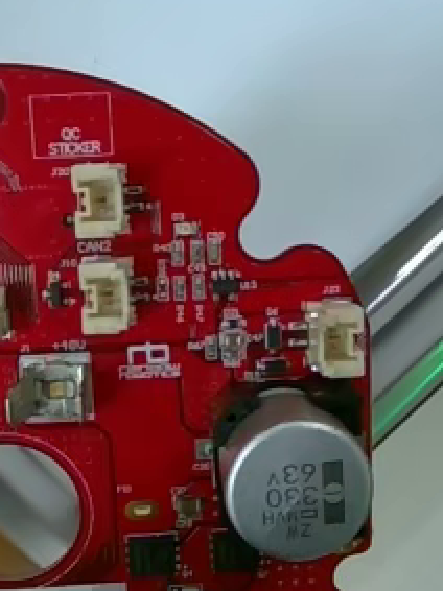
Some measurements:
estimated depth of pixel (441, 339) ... 0.220 m
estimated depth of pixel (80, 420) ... 0.102 m
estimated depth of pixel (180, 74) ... 0.231 m
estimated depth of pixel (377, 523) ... 0.257 m
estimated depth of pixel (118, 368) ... 0.103 m
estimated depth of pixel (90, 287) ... 0.098 m
